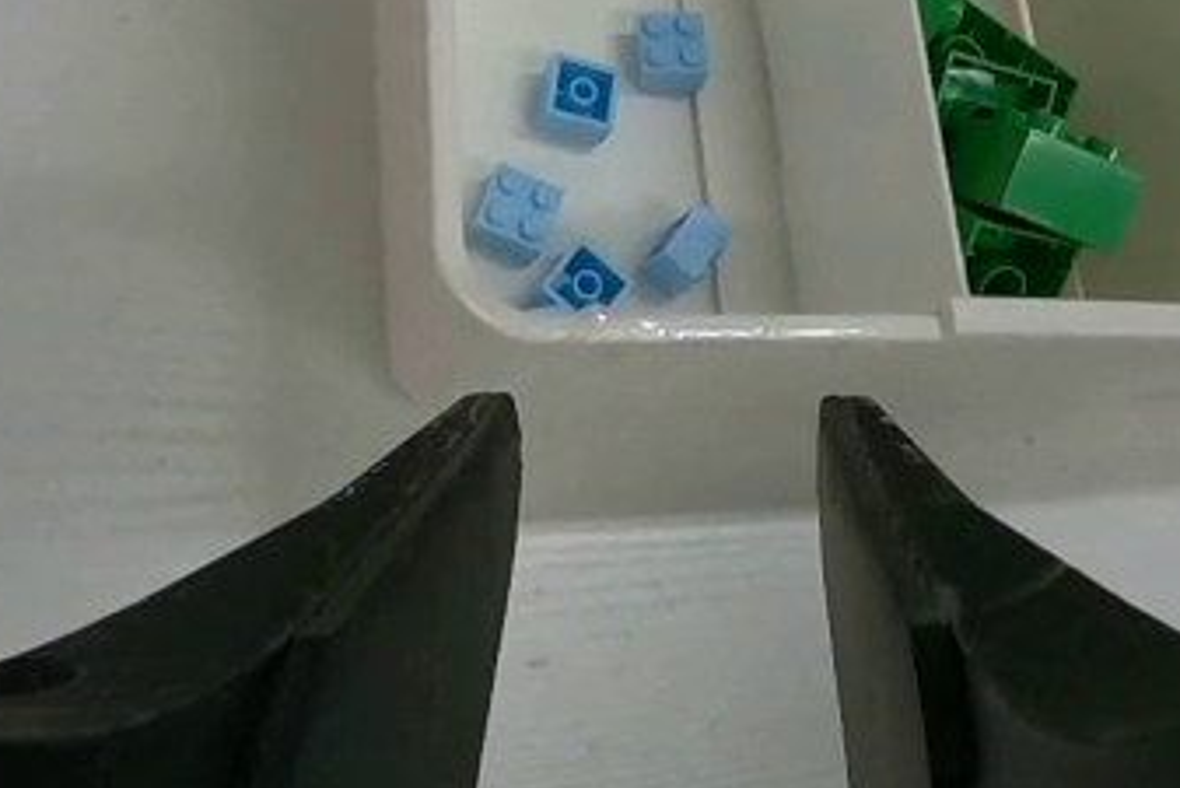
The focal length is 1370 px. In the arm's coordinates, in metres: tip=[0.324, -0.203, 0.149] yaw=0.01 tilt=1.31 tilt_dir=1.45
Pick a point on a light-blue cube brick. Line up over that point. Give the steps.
Light-blue cube brick: at (516, 204)
Going straight down, the gripper lands at: (403, 611)
Error right in the picture ≈ 0.015 m
Error up in the picture ≈ 0.086 m
Picture right, in the arm's axes = (cos(yaw), sin(yaw)) = (cos(0.01), sin(0.01)) = (1.000, 0.010)
Picture up, in the arm's axes = (-sin(yaw), cos(yaw)) = (-0.010, 1.000)
Move = error right × picture right + error up × picture up = 0.015 × (1.000, 0.010) + 0.086 × (-0.010, 1.000) = (0.014, 0.086) m
New position = tip + move = (0.324, -0.203) + (0.014, 0.086) = (0.338, -0.117) m
Distance to move = √(0.014² + 0.086²) = 0.087 m
Already lined up (within 0.02 m)? 0.087 ≥ 0.02, so no
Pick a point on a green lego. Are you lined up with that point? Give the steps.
Green lego: at (1062, 183)
Going straight down, the gripper lands at: (403, 611)
Error right in the picture ≈ 0.122 m
Error up in the picture ≈ 0.089 m
Picture right, in the arm's axes = (cos(yaw), sin(yaw)) = (cos(0.01), sin(0.01)) = (1.000, 0.010)
Picture up, in the arm's axes = (-sin(yaw), cos(yaw)) = (-0.010, 1.000)
Move = error right × picture right + error up × picture up = 0.122 × (1.000, 0.010) + 0.089 × (-0.010, 1.000) = (0.121, 0.090) m
New position = tip + move = (0.324, -0.203) + (0.121, 0.090) = (0.445, -0.113) m
Distance to move = √(0.121² + 0.090²) = 0.151 m
Lined up (within 0.02 m)? 0.151 ≥ 0.02, so no
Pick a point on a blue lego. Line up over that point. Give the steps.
Blue lego: at (688, 246)
Going straight down, the gripper lands at: (403, 611)
Error right in the picture ≈ 0.054 m
Error up in the picture ≈ 0.081 m
Picture right, in the arm's axes = (cos(yaw), sin(yaw)) = (cos(0.01), sin(0.01)) = (1.000, 0.010)
Picture up, in the arm's axes = (-sin(yaw), cos(yaw)) = (-0.010, 1.000)
Move = error right × picture right + error up × picture up = 0.054 × (1.000, 0.010) + 0.081 × (-0.010, 1.000) = (0.053, 0.082) m
New position = tip + move = (0.324, -0.203) + (0.053, 0.082) = (0.377, -0.121) m
Distance to move = √(0.053² + 0.082²) = 0.098 m
Already lined up (within 0.02 m)? 0.098 ≥ 0.02, so no
